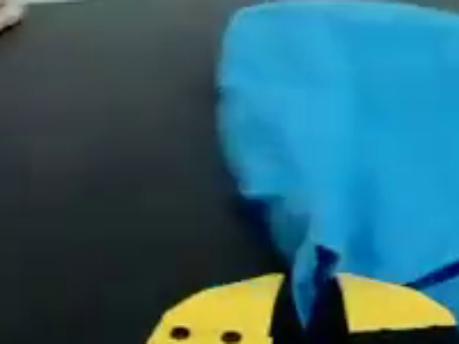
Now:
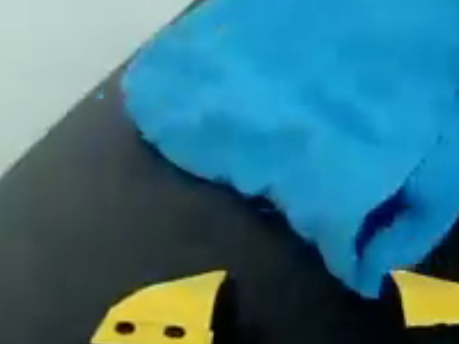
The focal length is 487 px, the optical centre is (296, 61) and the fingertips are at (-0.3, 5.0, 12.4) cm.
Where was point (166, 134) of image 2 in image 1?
[235, 93]
